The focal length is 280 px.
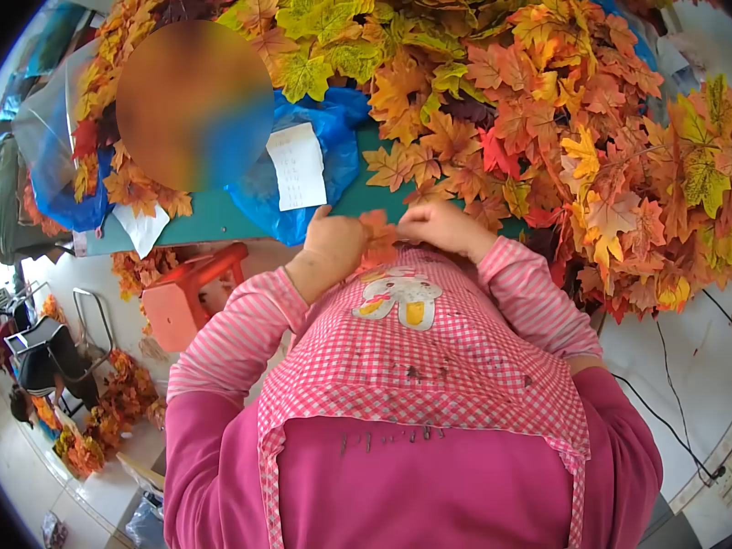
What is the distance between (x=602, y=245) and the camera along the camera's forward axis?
312 mm

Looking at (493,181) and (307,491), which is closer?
(307,491)

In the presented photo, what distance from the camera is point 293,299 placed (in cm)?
30.0

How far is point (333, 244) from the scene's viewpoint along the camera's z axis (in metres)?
0.327

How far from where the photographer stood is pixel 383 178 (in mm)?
464

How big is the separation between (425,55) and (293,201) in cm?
33.7

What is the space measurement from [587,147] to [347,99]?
361mm

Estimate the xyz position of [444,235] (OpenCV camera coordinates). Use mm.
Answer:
(97, -49, 342)

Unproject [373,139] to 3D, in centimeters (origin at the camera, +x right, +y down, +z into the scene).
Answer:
(1.1, -23.0, 44.2)

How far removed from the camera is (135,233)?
53.5 cm

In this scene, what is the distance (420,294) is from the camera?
0.831ft

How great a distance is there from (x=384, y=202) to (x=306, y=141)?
170 millimetres

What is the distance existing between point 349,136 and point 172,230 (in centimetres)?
43.7

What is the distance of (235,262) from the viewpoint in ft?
3.832

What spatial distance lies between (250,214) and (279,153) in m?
0.123

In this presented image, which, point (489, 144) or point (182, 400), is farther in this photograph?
point (489, 144)

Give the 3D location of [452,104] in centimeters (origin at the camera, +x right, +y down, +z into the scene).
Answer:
(13.8, -28.1, 38.7)

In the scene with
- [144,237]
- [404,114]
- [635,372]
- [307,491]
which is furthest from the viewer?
[635,372]

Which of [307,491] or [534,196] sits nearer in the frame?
[307,491]

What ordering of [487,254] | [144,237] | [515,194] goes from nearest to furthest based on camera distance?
[487,254] < [515,194] < [144,237]

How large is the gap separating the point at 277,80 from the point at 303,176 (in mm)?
169

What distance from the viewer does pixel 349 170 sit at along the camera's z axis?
0.448 metres

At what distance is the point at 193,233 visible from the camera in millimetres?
526
